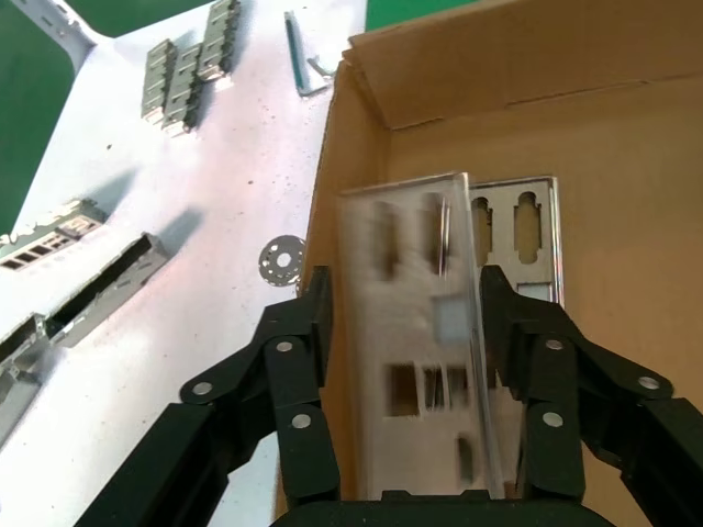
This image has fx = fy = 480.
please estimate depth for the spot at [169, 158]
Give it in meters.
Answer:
The distance between the lens and the spot at [169, 158] is 0.492 m.
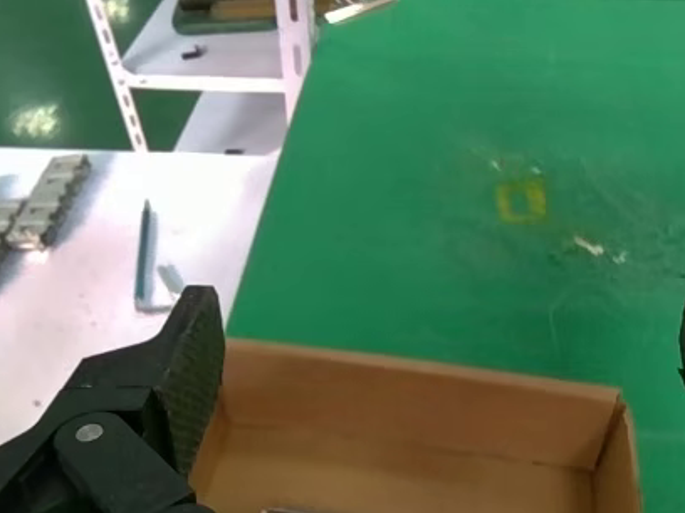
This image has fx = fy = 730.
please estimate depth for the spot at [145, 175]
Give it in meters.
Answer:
The distance between the lens and the spot at [145, 175] is 0.675 m.
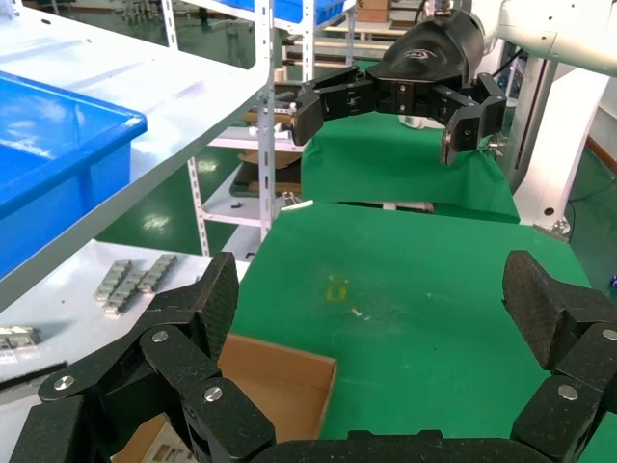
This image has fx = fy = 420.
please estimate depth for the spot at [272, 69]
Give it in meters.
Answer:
The distance between the lens and the spot at [272, 69] is 0.725 m.
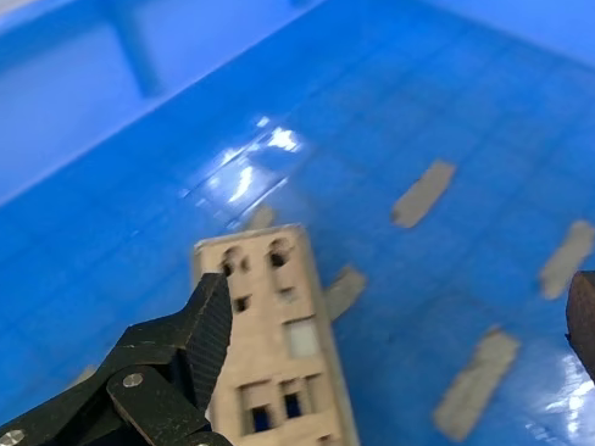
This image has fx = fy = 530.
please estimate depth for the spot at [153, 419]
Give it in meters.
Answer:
The distance between the lens and the spot at [153, 419] is 0.098 m.
